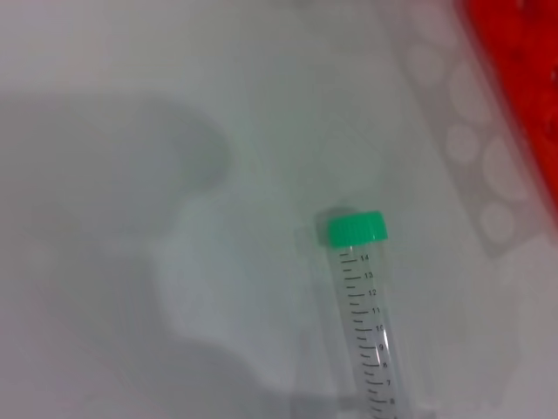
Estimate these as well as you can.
camera-to-pixel 554,366 minus camera-to-pixel 66,303 (cm)? Answer in JSON.
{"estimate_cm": 5.1}
camera-to-pixel 555,143 minus camera-to-pixel 141,35 (cm)? Answer in JSON.
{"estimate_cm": 3.1}
If I'm looking through this camera, how far away is pixel 380,78 (cm)? Answer in JSON.
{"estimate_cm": 21.5}
Camera-to-pixel 249,175 range (cm)? Answer in JSON.
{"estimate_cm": 19.3}
What's the depth of pixel 289,16 in this frame (cm)? Answer in JSON.
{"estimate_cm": 20.7}
Measure the straight-line distance from pixel 554,366 to pixel 289,16. I need it in cm. Answer in JSON.
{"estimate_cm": 17.7}
